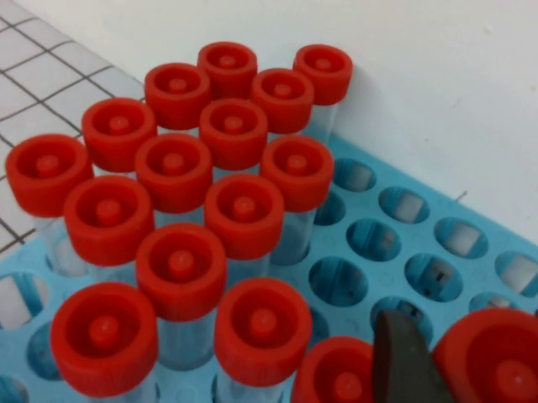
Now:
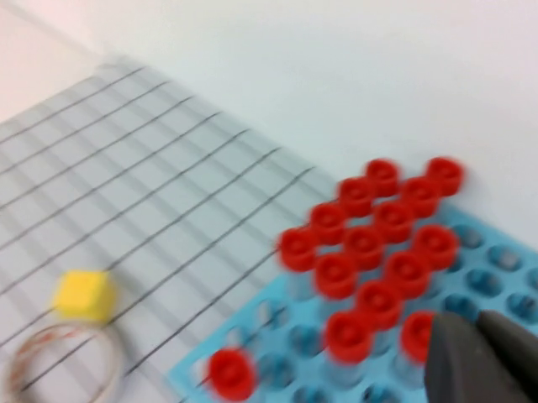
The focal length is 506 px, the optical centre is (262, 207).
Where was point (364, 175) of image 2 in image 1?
[197, 63]
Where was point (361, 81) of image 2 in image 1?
out of view
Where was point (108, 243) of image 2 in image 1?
out of view
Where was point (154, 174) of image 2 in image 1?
out of view
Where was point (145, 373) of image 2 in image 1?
out of view
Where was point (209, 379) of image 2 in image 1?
out of view
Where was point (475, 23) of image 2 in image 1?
out of view
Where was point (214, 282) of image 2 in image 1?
out of view
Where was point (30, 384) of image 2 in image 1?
out of view
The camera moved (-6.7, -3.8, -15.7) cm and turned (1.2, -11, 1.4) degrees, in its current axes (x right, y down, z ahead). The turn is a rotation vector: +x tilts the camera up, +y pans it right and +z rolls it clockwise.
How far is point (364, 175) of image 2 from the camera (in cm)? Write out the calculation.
Same point in image 1: (197, 63)
Lens distortion: small
Without the rotation = (197, 63) rotated by (-1.2, 11, -1.4) degrees = (291, 76)
Parallax in y = 76 - 175 = -99 px
Pixels from centre = 76 - 207 = -131 px
Depth = (focal length * move down - pixels from centre * move ahead) / parallax = (506 * (-3.8) - (-131) * (-15.7)) / (-99) = (-1922.8 - 2056.7) / (-99) = -3979.5 / (-99) = 40.2 cm
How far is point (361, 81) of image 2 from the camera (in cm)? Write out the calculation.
Same point in image 1: out of view, so can't triangulate
Depth ~ 40.2 cm
